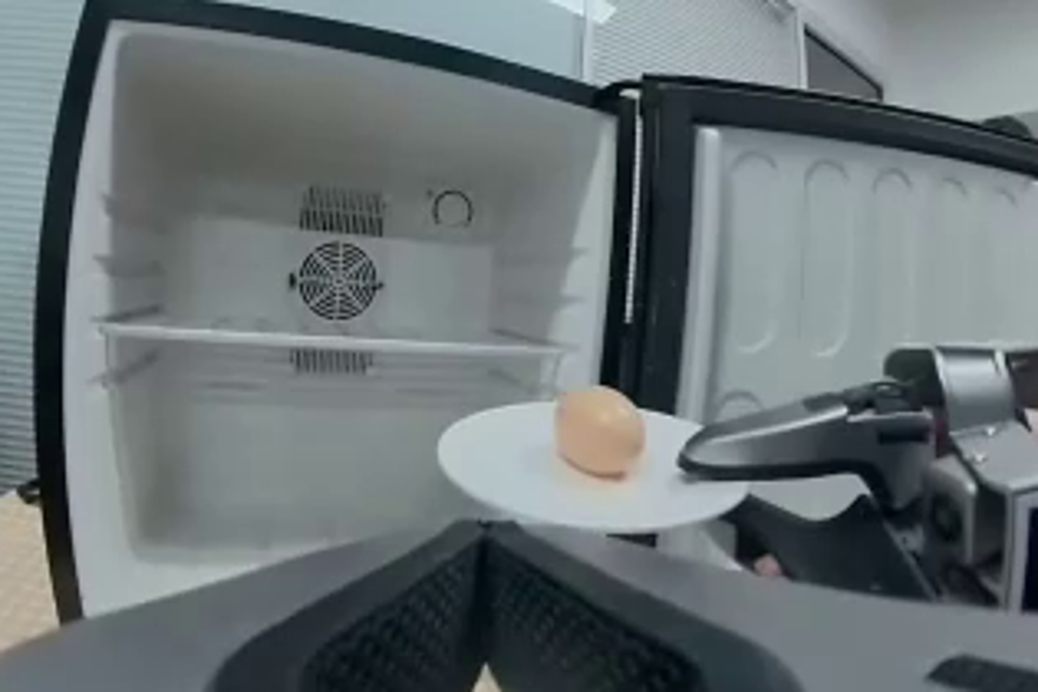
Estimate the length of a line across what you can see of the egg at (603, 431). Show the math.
Physical size ≈ 4.2 cm
Edge pixels: (555, 431), (644, 431)
Size in pixels = 644 - 555 = 89 px
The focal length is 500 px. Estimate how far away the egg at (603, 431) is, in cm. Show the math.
Distance = focal length · physical size / size in pixels = 500 · 4.2 / 89 = 23.6 cm
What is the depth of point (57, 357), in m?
0.253
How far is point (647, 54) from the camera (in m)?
1.429
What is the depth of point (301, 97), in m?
0.360
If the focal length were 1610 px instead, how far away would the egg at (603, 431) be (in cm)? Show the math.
Distance = focal length · physical size / size in pixels = 1610 · 4.2 / 89 = 76.0 cm
